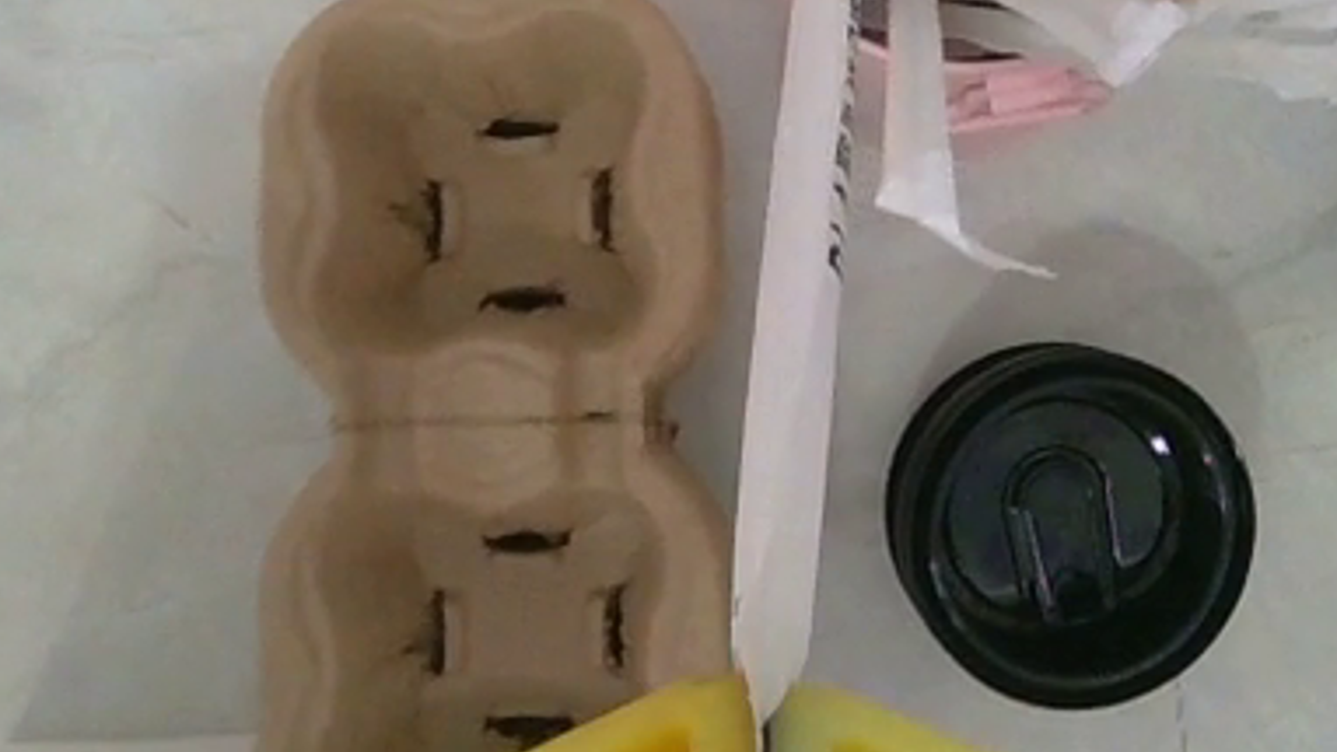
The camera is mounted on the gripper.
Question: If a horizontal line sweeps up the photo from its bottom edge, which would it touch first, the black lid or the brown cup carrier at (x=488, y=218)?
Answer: the black lid

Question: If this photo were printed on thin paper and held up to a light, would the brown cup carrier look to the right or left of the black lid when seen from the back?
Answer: right

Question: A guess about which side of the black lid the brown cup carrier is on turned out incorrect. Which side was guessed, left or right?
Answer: right

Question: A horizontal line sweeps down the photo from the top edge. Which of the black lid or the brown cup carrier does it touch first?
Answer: the brown cup carrier

